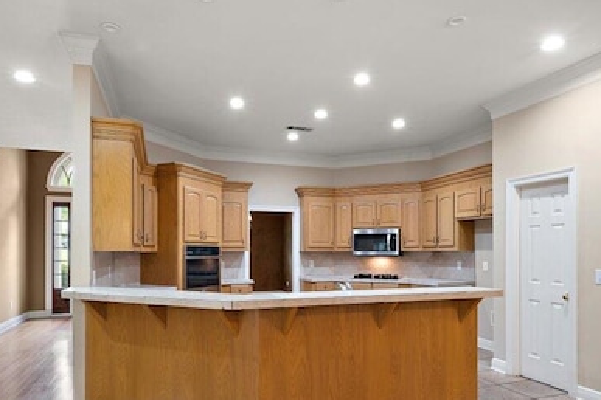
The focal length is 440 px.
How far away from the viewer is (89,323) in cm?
322

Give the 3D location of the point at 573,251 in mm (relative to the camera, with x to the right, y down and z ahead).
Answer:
(2398, 470, 3778)

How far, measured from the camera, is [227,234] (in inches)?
251

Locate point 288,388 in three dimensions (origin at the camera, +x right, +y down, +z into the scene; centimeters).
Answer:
(-8, 118, 260)

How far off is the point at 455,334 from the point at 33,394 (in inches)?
151

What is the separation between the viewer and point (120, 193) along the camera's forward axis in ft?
11.6

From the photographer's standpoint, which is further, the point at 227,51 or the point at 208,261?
the point at 208,261

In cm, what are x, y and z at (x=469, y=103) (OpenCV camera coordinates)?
(183, -102, 485)

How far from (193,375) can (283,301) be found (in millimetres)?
879

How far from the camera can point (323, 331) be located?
2.73m

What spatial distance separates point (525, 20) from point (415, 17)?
773mm

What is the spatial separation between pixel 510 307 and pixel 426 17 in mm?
2966

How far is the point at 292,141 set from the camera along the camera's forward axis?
6.47 meters

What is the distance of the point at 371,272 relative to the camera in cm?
712

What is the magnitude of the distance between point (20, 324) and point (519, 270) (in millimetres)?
8153

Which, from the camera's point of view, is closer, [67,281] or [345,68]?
[345,68]

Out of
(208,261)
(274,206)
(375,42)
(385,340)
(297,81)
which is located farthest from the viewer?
(274,206)

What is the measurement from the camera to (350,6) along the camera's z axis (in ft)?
10.00

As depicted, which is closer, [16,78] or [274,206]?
[16,78]

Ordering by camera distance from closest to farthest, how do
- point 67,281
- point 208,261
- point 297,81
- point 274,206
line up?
point 297,81
point 208,261
point 274,206
point 67,281

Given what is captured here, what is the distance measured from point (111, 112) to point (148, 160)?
1023 mm

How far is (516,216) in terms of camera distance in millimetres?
4449

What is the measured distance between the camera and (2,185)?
7.15 metres
